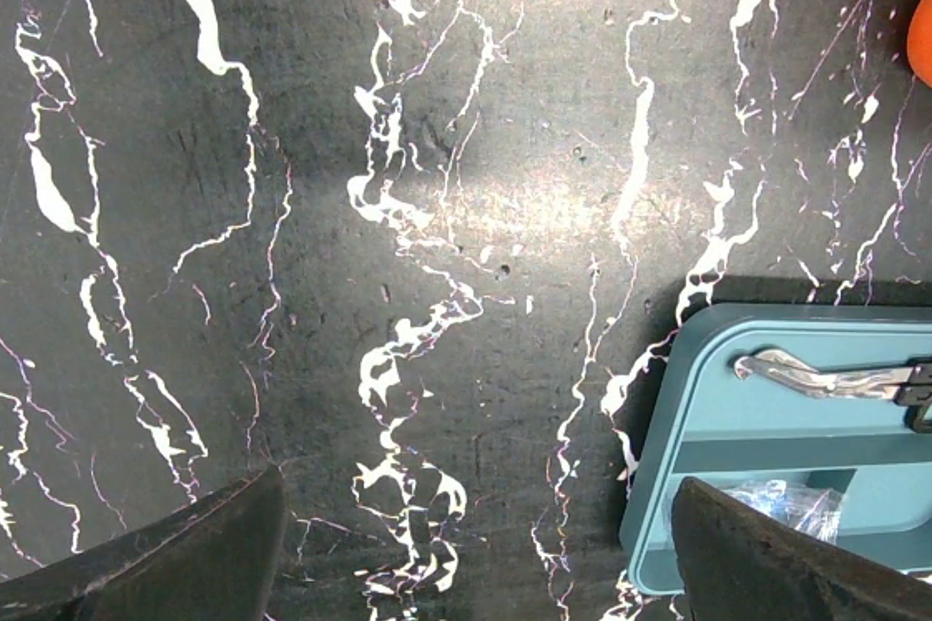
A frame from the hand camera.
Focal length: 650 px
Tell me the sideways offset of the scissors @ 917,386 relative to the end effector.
right: 21.5 cm

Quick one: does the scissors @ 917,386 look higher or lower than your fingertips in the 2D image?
higher

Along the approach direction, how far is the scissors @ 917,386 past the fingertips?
roughly 13.0 cm

